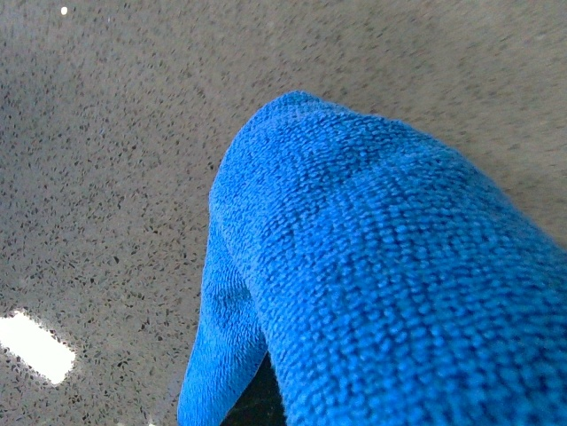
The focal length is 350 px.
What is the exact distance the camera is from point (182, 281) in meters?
0.197

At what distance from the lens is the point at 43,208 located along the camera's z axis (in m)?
0.212

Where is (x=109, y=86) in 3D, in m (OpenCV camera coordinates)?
(-0.113, -0.084, 0.226)

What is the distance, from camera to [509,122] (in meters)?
0.207

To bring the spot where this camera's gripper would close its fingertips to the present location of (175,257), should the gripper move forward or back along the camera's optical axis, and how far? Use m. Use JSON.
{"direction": "forward", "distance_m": 0.100}

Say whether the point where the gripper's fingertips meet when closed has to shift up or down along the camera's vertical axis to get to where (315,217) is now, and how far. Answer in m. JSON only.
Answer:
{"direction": "up", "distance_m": 0.022}

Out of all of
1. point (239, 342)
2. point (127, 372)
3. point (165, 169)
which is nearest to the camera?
point (239, 342)

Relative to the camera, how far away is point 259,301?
0.068 meters

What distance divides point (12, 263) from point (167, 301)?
0.321 feet

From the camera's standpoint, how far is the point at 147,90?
224mm

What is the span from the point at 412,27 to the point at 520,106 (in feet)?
0.268

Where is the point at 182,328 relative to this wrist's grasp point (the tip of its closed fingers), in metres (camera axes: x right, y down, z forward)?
(-0.063, 0.038, 0.092)

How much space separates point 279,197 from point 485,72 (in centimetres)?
20.8

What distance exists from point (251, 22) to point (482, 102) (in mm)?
154

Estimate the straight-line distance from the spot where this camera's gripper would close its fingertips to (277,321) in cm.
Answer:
3.8

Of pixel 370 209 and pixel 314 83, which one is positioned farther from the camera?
pixel 314 83

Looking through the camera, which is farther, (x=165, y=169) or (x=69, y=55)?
(x=69, y=55)

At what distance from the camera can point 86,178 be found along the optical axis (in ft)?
0.701

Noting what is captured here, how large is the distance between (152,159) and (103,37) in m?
0.097

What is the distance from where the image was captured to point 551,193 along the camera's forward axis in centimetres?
19.6

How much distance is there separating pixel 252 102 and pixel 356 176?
0.544 ft

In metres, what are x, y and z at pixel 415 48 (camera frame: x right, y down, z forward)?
(0.083, -0.106, 0.220)

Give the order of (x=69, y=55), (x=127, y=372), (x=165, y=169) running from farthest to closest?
(x=69, y=55)
(x=165, y=169)
(x=127, y=372)

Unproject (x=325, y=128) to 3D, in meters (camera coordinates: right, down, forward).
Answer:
(0.009, -0.020, 0.078)

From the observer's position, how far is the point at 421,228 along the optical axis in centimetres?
6.1

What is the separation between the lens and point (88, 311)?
0.197 meters

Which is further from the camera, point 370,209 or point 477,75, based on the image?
point 477,75
